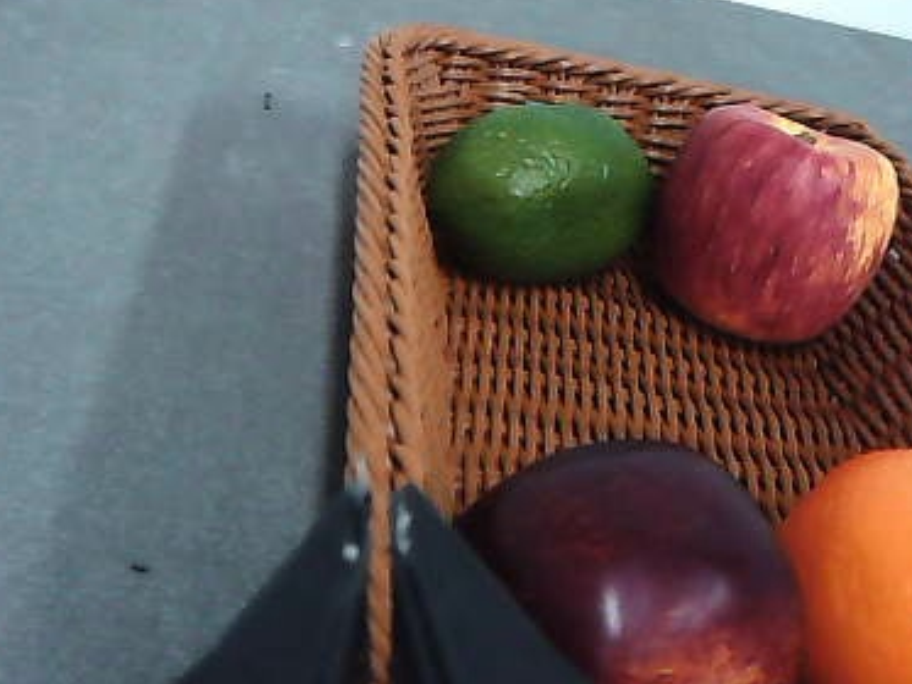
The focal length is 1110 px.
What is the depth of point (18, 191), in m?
0.370
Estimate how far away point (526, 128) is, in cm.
34.2
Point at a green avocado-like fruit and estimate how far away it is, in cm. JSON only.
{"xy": [536, 191], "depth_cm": 33.5}
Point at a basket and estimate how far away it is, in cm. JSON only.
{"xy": [394, 333], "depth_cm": 24.4}
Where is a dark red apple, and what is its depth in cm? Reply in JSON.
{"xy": [641, 589], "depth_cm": 19.2}
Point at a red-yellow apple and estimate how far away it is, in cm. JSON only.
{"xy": [778, 223], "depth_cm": 33.2}
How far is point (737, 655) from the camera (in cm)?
19.3
